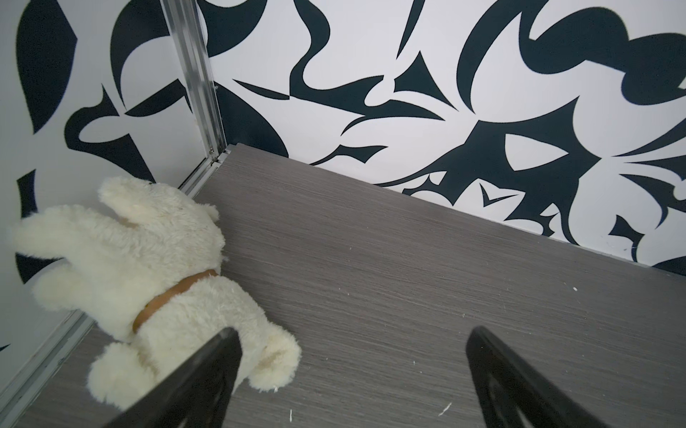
Is the target, the white plush toy near (149, 266), left or right of where the fingers are? I'd say left.
How much reach is still needed along the approach axis to get level with the white plush toy near (149, 266)? About 4.6 in along the axis.
